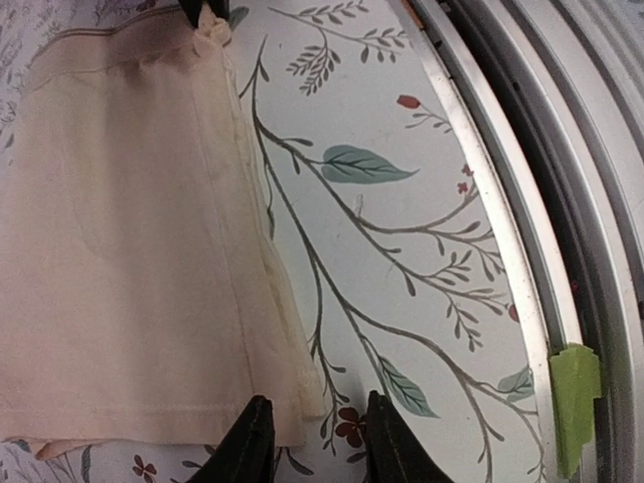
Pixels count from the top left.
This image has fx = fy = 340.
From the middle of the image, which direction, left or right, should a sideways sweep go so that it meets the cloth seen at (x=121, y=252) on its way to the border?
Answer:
Left.
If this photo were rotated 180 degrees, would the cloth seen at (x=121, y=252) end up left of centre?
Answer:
No.
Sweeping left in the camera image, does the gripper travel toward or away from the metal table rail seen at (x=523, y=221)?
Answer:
Away from.
